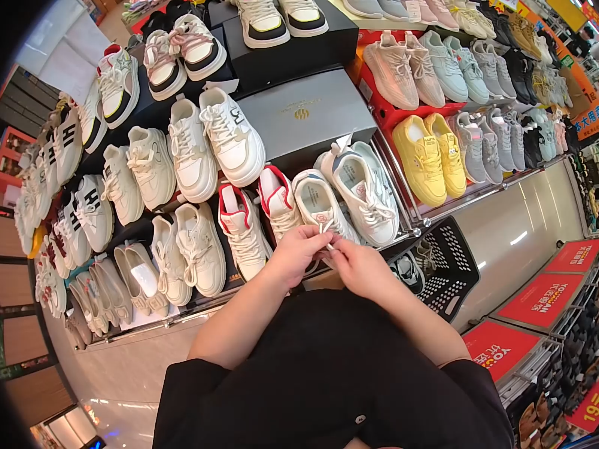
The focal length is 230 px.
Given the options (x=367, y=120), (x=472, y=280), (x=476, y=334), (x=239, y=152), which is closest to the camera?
(x=239, y=152)

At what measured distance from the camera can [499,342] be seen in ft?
2.642

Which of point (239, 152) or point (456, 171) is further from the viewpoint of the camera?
point (456, 171)

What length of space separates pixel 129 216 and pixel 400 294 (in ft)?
1.956

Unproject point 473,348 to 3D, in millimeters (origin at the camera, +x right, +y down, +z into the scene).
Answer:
(1052, 762, 953)

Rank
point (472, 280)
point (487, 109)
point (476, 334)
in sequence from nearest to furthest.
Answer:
point (487, 109) < point (472, 280) < point (476, 334)

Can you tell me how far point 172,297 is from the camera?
0.526m

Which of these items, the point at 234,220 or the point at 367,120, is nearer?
the point at 234,220

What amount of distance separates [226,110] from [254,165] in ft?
0.454

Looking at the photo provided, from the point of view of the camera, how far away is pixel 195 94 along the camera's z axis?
0.447m

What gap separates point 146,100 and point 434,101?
74.5 centimetres

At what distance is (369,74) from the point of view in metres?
0.518

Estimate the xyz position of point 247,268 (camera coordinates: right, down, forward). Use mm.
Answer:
(-121, 99, 518)

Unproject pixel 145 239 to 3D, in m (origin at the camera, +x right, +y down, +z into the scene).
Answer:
(-0.462, 0.037, 0.571)

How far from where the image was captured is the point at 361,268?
344 millimetres

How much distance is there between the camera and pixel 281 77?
51.3cm

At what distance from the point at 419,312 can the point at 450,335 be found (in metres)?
0.085

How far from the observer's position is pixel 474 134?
0.501m

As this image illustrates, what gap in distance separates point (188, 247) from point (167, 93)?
35.8 cm

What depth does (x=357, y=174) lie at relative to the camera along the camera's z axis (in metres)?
0.442

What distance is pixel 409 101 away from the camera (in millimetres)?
453

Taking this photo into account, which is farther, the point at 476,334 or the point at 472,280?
the point at 476,334

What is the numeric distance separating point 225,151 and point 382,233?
1.194 feet
